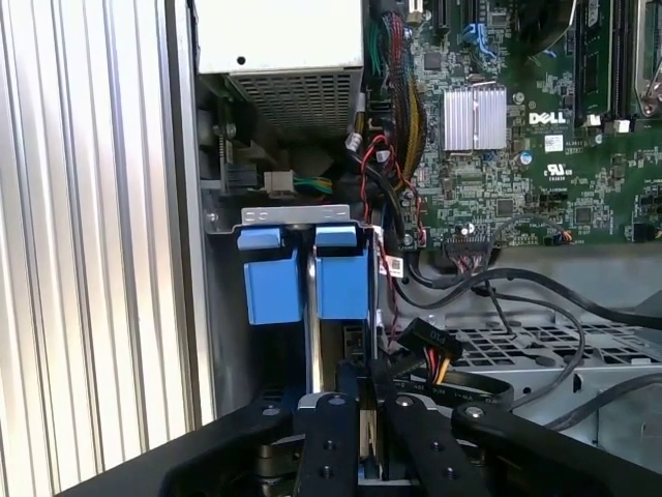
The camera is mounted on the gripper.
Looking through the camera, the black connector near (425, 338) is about 17.5 cm away.
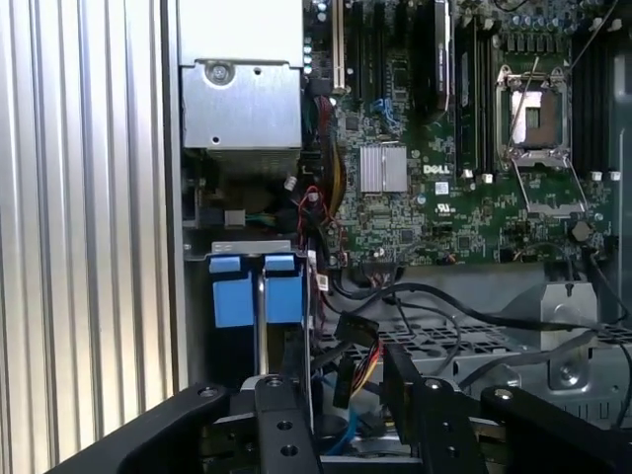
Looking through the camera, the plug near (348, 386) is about 19.5 cm away.
